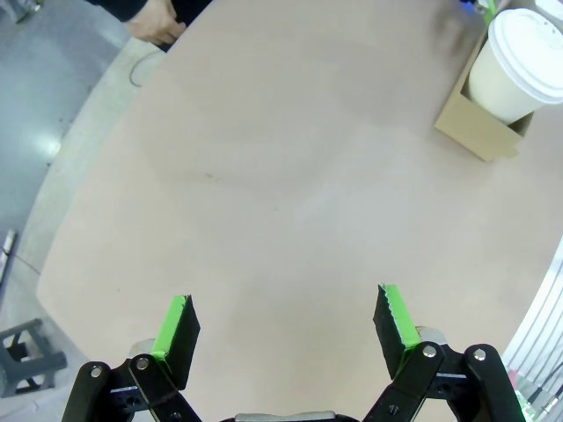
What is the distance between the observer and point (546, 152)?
32.8cm

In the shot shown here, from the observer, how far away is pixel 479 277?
0.33 metres

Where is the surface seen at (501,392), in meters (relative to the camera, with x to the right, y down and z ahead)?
(0.065, 0.052, 0.067)

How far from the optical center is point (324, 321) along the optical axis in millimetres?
348

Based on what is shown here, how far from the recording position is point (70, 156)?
1473 millimetres

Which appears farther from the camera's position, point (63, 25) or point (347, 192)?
point (63, 25)

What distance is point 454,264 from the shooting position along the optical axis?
1.099 ft

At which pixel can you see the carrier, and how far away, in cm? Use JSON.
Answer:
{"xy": [479, 132], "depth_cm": 28.7}

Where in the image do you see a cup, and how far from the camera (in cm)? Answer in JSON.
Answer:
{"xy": [523, 61], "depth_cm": 16.8}

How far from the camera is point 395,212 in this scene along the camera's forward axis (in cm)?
35.0

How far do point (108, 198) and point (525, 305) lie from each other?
58.0cm

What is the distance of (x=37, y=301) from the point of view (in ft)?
4.82

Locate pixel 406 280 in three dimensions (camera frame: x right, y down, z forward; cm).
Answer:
(14.4, 7.5, 34.1)

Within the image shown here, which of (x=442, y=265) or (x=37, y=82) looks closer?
(x=442, y=265)

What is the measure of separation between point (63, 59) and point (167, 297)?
2.04 meters

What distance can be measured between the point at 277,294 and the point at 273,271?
2.8 cm

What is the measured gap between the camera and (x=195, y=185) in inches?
15.07

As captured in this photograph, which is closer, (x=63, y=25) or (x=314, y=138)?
(x=314, y=138)

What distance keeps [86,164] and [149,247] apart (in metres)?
1.41
